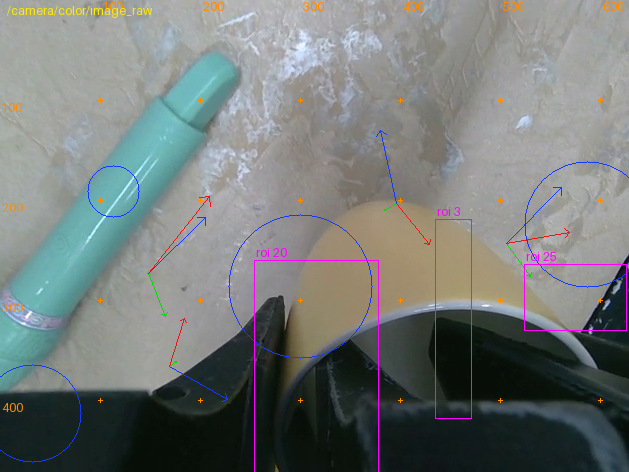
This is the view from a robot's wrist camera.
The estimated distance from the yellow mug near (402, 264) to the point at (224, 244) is 169 mm.
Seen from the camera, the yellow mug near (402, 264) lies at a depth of 108 mm.
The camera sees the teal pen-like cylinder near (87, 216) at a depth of 217 mm.
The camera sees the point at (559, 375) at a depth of 85 mm.
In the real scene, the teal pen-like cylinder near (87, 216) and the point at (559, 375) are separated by 216 mm, point to point.
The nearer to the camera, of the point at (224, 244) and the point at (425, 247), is the point at (425, 247).
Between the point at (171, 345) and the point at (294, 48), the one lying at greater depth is the point at (171, 345).
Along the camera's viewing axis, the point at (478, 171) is 249 mm out.
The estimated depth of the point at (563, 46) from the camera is 229 mm.
